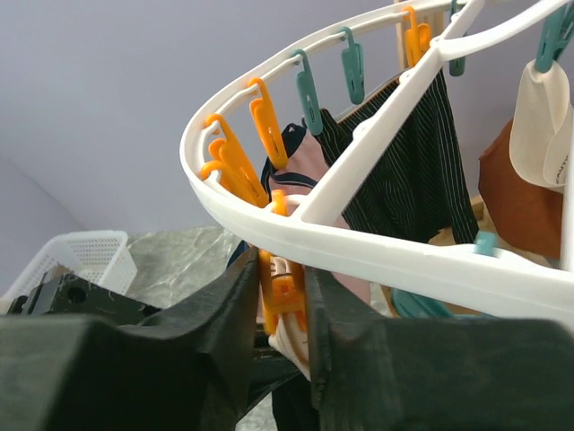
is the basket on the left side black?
No, it's white.

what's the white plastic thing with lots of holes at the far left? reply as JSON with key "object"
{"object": "basket"}

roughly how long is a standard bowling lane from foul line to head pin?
It's about 60 feet, or 18.3 meters.

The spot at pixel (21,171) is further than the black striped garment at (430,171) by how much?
45.4 centimetres

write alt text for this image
A gripper reaches toward a white hanging dryer with orange and teal clips and some fabric items on it.

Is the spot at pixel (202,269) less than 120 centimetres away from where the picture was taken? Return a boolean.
true

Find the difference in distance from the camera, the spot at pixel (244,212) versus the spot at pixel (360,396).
8.1 centimetres

